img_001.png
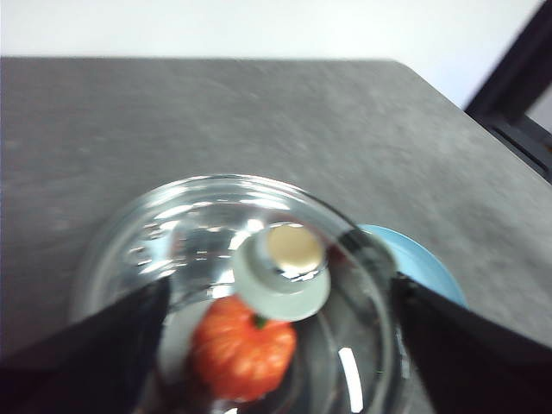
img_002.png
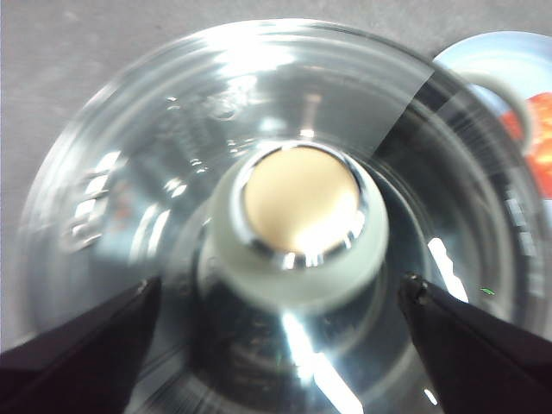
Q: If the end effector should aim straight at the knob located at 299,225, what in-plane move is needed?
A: The move is 0.2 in right and 0.9 in up.
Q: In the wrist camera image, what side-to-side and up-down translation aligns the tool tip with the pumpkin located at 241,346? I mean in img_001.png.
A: Move the gripper 1.1 in left and 4.5 in down.
